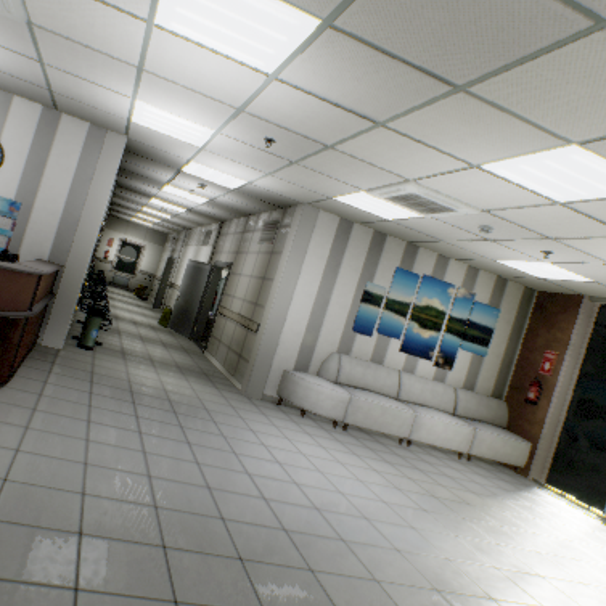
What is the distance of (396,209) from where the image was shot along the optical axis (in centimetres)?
717

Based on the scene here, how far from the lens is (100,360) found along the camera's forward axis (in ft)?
24.1

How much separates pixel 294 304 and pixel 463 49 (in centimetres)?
585

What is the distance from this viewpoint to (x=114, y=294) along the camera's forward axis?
1981 centimetres

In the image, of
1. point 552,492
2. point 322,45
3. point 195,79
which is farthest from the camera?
point 552,492

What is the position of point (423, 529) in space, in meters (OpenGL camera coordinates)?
(1.07, -2.09, -4.99)

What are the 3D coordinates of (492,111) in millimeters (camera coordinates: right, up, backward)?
(1270, 1319, -3692)

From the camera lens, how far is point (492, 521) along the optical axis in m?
6.06

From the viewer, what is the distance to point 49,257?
7058mm

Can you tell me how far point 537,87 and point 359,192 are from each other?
12.0 feet

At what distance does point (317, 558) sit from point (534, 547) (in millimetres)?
3094

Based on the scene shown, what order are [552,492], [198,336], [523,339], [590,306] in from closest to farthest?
[552,492] < [590,306] < [523,339] < [198,336]

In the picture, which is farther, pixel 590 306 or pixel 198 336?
pixel 198 336

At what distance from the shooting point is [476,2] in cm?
261

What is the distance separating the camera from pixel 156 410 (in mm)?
5808

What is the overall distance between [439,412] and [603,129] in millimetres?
6357

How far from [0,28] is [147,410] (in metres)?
4.12

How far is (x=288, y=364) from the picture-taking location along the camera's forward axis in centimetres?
866

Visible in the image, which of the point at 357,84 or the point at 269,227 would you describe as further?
the point at 269,227

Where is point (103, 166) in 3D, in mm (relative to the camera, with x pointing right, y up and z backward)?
(-2952, 2013, -7195)

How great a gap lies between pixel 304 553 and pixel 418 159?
3552mm

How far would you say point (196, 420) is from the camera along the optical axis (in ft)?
19.6

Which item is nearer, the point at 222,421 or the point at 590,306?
the point at 222,421
